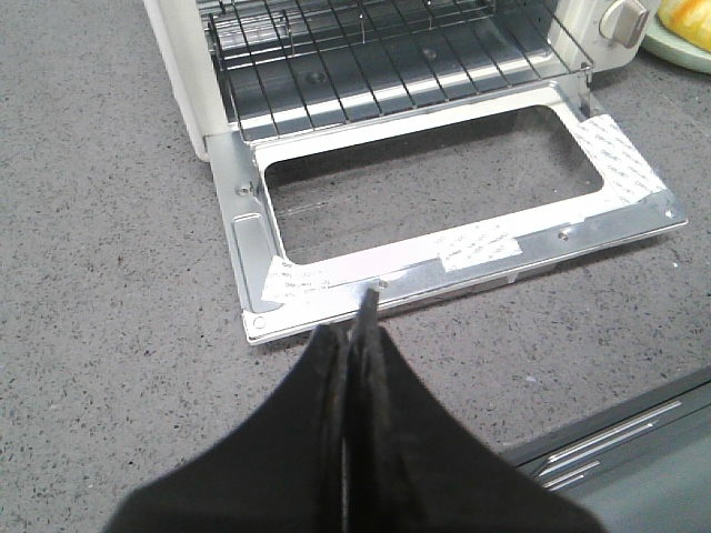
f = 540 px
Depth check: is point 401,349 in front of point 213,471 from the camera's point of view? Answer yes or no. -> No.
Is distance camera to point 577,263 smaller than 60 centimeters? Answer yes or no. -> Yes.
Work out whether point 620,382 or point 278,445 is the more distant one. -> I think point 620,382.
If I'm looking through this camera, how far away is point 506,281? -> It's about 35.9 centimeters away.
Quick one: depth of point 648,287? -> I'd say 35.9 centimeters.
